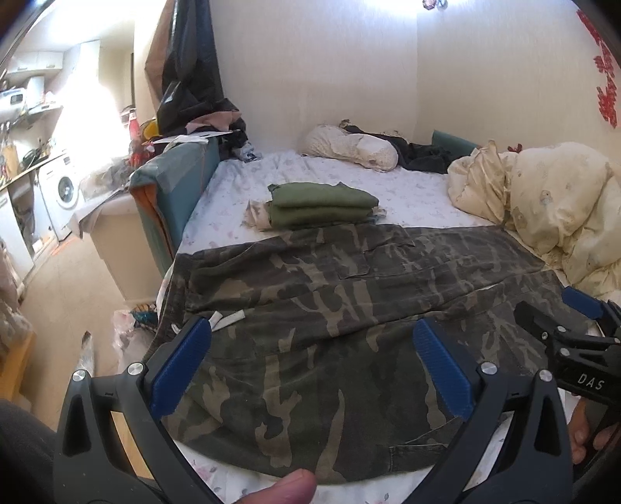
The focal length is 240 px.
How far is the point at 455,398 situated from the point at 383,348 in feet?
0.86

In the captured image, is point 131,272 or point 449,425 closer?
point 449,425

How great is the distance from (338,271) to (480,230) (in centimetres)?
50.9

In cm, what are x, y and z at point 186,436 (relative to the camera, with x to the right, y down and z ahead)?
(-14.3, 21.5, 18.1)

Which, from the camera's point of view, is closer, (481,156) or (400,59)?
(481,156)

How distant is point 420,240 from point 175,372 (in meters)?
0.59

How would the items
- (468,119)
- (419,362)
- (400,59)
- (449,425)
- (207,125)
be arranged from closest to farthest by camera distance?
(449,425), (419,362), (207,125), (468,119), (400,59)

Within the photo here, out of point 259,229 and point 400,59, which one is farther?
point 400,59

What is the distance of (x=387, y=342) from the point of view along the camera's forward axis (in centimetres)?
31.0

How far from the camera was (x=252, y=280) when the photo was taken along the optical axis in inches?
17.19

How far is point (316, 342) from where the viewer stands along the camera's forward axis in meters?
0.31

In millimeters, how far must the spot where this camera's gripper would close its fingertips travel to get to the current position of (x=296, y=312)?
240

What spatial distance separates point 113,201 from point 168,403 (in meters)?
0.75

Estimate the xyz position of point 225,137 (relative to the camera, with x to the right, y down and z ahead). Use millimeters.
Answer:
(-474, -611, 1157)

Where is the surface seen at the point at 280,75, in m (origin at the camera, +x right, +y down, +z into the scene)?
(-0.206, -1.123, 1.247)

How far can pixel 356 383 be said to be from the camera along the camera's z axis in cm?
26.5

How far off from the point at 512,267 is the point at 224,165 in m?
1.25

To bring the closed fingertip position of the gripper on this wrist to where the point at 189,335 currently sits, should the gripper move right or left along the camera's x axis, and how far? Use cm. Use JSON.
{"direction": "left", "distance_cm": 5.3}

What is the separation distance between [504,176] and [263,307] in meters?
0.88

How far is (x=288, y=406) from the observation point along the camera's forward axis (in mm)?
236

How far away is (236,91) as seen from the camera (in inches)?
48.57

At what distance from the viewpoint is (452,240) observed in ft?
1.87

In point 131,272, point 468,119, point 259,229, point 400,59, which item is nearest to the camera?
point 259,229

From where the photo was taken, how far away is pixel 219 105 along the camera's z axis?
96.6 cm

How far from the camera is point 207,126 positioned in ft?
3.06

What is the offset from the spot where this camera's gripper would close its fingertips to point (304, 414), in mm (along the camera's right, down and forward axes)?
(-8, 157, 97)

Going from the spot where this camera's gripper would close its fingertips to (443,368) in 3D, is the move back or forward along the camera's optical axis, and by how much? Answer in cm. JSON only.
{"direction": "back", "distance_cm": 5.6}
